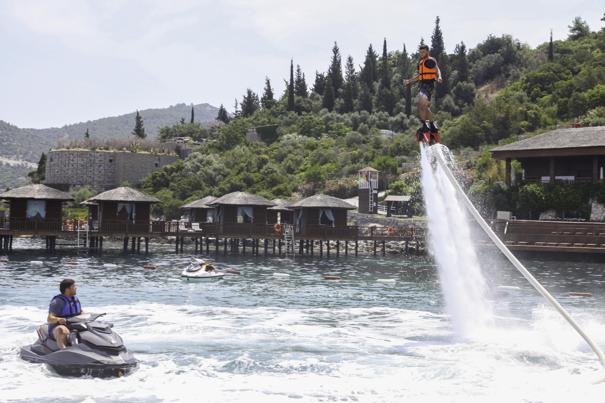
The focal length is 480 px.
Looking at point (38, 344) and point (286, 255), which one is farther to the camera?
point (286, 255)

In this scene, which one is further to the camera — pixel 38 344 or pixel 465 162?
pixel 465 162

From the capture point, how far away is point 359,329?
617 inches

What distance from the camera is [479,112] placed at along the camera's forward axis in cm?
7138

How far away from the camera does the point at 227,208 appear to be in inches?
1708

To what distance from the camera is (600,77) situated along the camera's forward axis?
229 feet

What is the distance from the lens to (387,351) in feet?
42.8

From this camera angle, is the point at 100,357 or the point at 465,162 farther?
the point at 465,162

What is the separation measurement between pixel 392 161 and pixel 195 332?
162 feet

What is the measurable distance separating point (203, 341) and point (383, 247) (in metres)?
32.4

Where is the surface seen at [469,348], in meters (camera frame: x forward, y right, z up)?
(13.04, 4.51, -3.98)

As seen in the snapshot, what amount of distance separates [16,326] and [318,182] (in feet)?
163

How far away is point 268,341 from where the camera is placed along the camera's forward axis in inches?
549

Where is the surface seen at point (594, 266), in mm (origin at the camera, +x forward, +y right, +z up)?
(34438, 20885, -4676)

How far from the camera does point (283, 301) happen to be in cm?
2080

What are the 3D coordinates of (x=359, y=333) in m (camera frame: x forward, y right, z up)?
(15.03, 1.77, -4.13)

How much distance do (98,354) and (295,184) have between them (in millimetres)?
57006

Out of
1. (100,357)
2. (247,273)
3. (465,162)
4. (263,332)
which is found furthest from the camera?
(465,162)

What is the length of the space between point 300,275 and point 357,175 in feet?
122

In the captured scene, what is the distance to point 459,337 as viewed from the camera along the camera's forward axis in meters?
14.2

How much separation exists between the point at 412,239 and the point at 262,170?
3702 centimetres

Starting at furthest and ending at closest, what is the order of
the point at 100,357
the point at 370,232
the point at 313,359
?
the point at 370,232 → the point at 313,359 → the point at 100,357

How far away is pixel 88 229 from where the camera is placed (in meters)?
43.7
